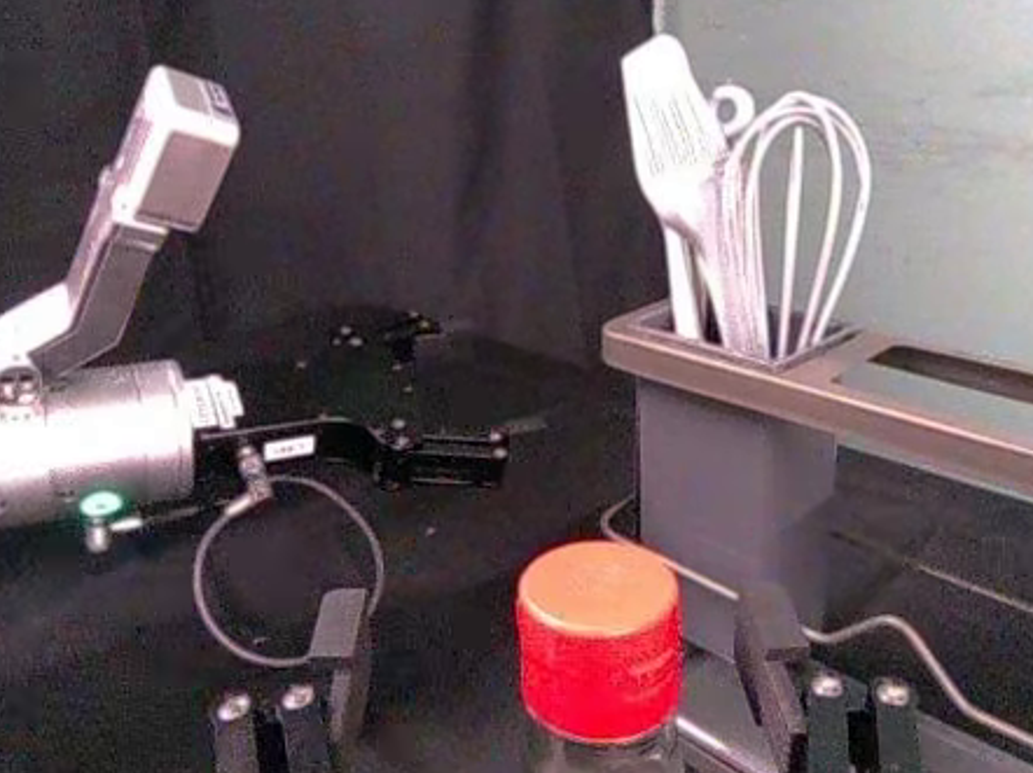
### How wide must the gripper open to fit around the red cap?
1.1 inches

